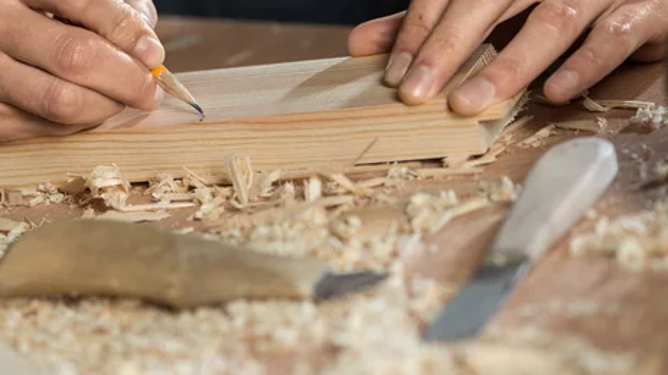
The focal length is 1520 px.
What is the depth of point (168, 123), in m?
0.69
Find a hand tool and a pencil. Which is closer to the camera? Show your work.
Hand tool: at (160, 268), depth ≈ 58.2 cm
Pencil: at (156, 72), depth ≈ 68.8 cm
Depths: 58.2 < 68.8
Closer to the camera: hand tool
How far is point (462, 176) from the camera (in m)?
0.65
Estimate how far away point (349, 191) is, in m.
0.65
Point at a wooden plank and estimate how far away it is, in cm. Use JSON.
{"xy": [251, 129], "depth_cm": 67.7}
